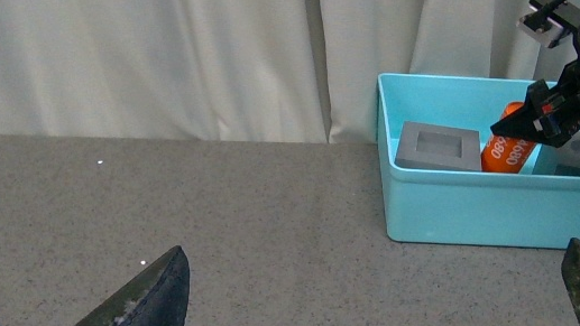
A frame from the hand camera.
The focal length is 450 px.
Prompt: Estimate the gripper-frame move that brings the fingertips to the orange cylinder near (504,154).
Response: Right 7.2 inches / down 6.2 inches / forward 14.0 inches

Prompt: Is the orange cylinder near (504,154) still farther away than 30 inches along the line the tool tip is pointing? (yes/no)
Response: No

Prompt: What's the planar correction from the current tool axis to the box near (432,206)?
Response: Right 3.8 inches / down 7.3 inches

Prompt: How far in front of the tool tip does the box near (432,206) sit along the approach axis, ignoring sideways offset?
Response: 11.7 inches

